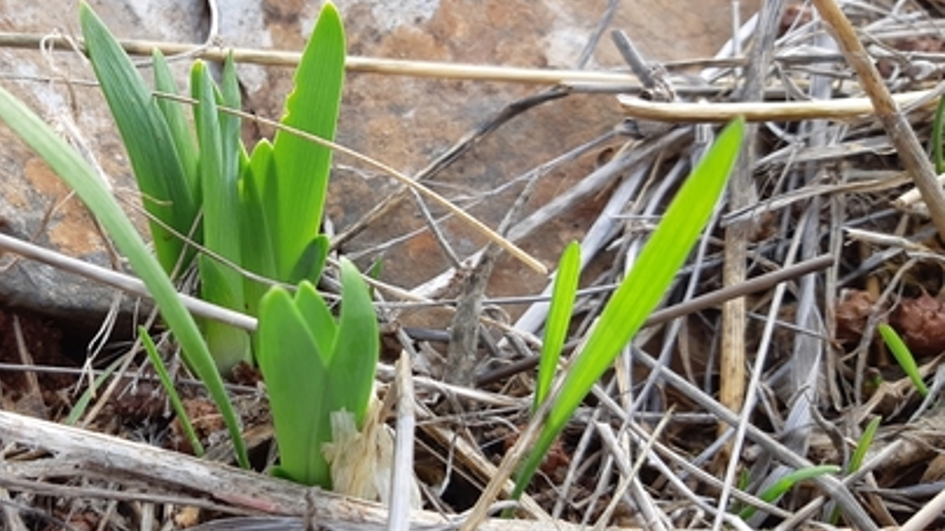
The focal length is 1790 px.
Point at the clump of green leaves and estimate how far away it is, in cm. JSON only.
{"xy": [232, 225], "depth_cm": 35.7}
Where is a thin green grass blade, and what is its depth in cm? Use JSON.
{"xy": [115, 232], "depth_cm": 31.1}
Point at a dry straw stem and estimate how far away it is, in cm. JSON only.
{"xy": [338, 508], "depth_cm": 32.7}
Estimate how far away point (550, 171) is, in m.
0.44
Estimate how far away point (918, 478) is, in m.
0.37
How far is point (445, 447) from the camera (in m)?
0.37
